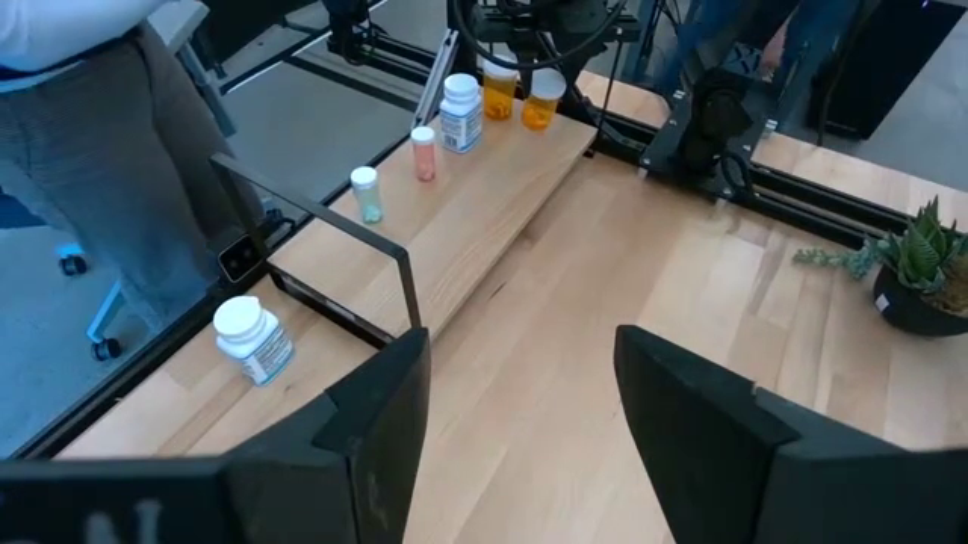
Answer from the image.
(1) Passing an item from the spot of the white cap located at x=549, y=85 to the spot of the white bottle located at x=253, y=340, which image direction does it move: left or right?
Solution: left
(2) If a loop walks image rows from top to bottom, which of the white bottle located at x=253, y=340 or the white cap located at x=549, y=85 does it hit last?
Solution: the white bottle
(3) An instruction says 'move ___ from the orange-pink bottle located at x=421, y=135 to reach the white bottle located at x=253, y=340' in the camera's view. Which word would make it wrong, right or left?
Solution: right
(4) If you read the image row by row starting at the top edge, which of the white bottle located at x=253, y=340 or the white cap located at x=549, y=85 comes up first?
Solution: the white cap
